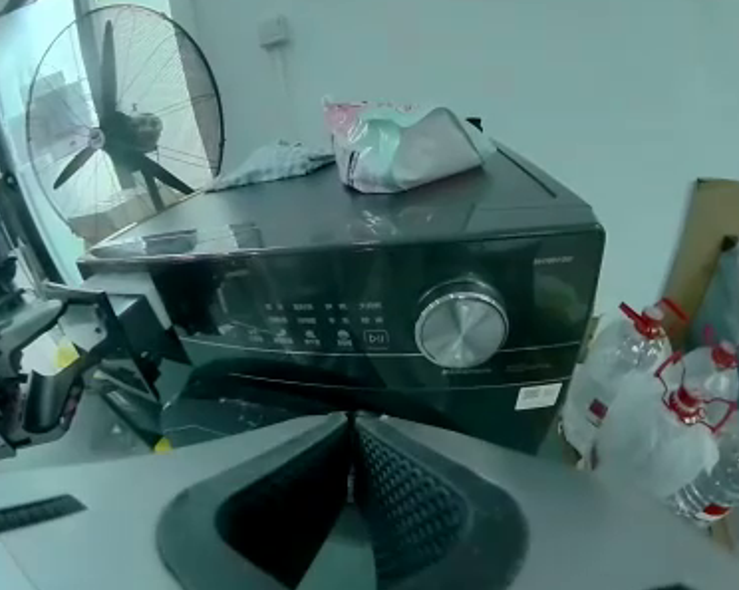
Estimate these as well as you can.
Input: Quick one: depth of the spot at pixel (243, 66)?
[A] 1617 mm [B] 773 mm
Output: [B]
Input: Report the point-to-point distance between the spot at pixel (598, 197) and the spot at pixel (400, 430).
[A] 1063 mm [B] 588 mm [C] 326 mm
Output: [A]
Input: which is nearer, the spot at pixel (598, 197) or the spot at pixel (592, 443)
[A] the spot at pixel (592, 443) [B] the spot at pixel (598, 197)
Output: [A]
Input: checking depth order, the spot at pixel (217, 310) or the spot at pixel (400, 430) nearer the camera?
[A] the spot at pixel (400, 430) [B] the spot at pixel (217, 310)
Output: [A]
